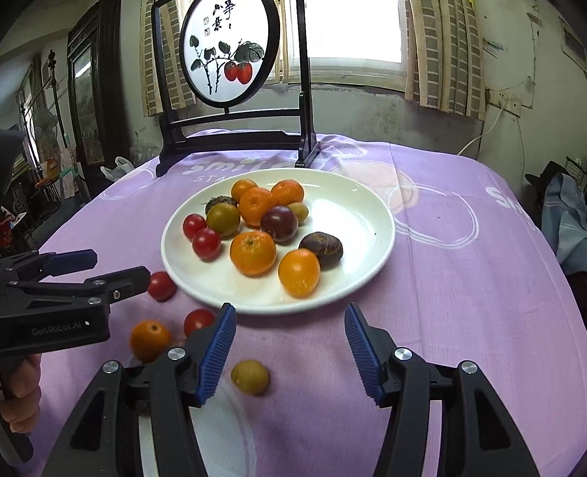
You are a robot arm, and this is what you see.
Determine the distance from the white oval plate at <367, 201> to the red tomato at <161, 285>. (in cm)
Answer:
25.2 centimetres
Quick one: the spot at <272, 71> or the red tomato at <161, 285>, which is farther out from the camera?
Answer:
the spot at <272, 71>
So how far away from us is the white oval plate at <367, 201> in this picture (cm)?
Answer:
28.6 centimetres
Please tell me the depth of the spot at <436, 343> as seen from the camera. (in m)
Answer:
0.156 metres
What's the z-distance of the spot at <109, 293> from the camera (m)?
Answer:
0.101 metres
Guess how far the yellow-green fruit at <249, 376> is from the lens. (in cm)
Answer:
13.3 centimetres
